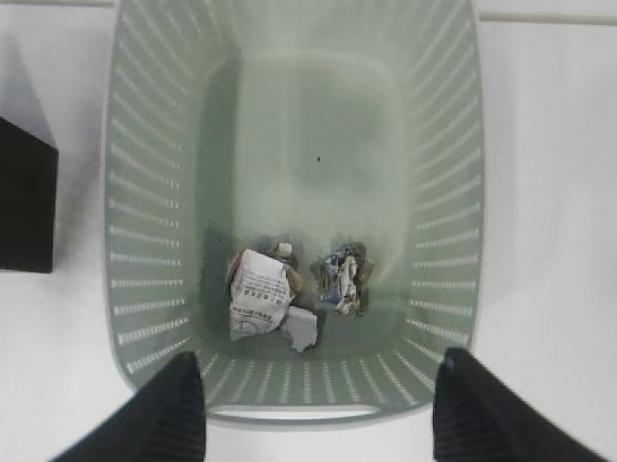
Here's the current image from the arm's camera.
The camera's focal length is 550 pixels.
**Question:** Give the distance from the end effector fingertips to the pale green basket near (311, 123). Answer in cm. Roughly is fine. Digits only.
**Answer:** 22

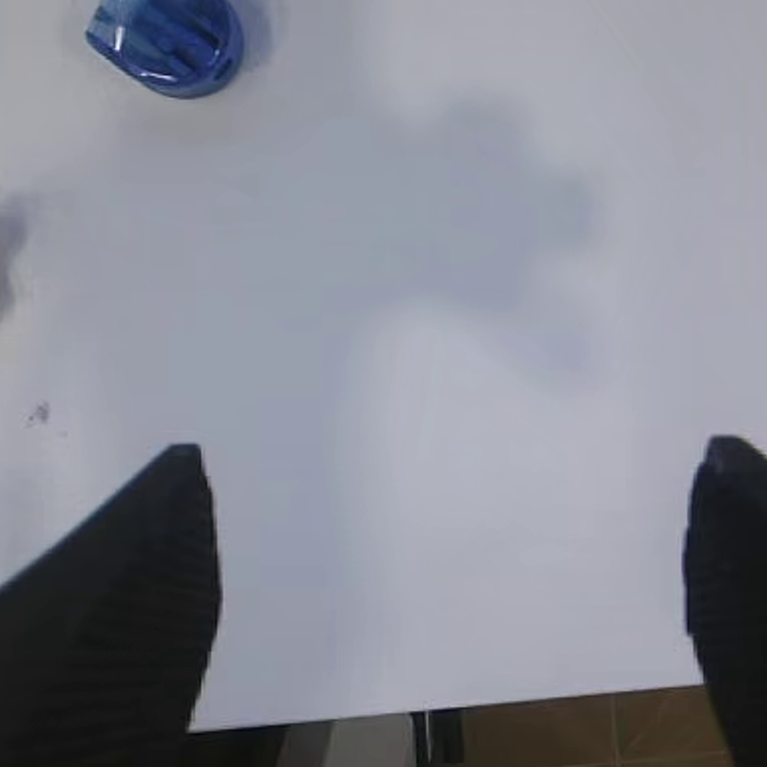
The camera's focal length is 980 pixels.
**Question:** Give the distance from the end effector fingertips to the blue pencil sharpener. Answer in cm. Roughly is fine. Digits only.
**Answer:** 20

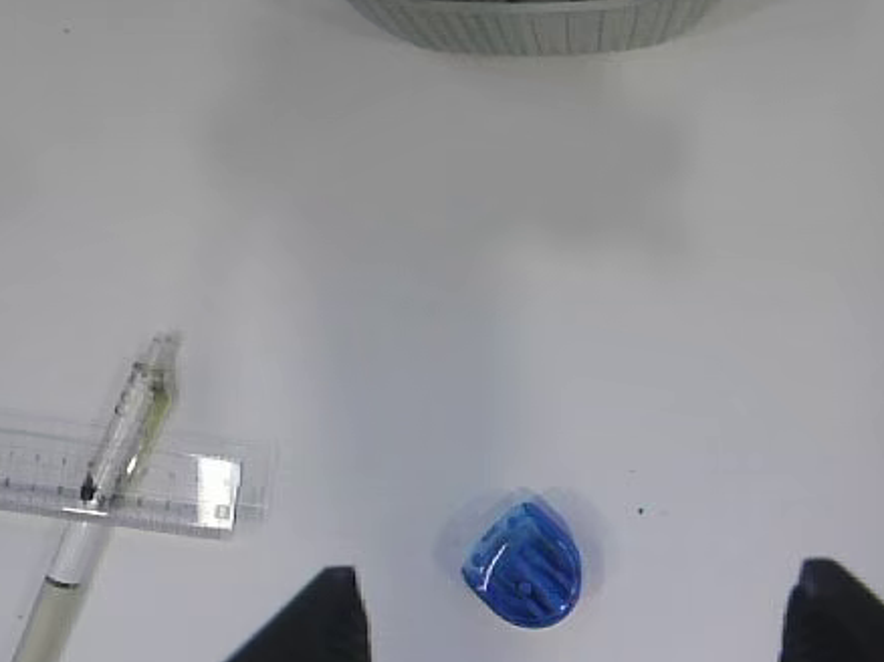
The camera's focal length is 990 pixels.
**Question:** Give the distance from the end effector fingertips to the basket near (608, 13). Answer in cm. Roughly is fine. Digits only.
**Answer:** 22

